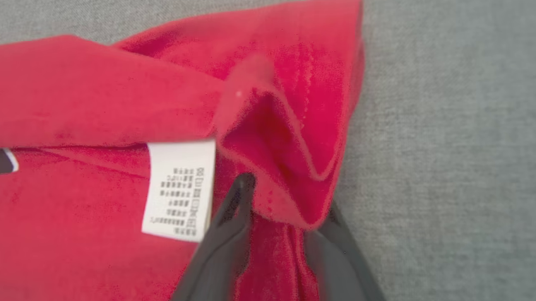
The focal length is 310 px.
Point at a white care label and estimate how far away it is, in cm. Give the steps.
Position in the image: (179, 190)
Endpoints: (175, 238), (182, 143)
Span in the image = sqrt((182 - 175)**2 + (238 - 143)**2) = 95 px
Real span ~ 3.0 cm
Depth = focal length * real span / span in the image = 310 * 3.0 / 95 = 9.8 cm
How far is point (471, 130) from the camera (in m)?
0.09
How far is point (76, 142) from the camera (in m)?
0.11
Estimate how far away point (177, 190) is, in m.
0.10
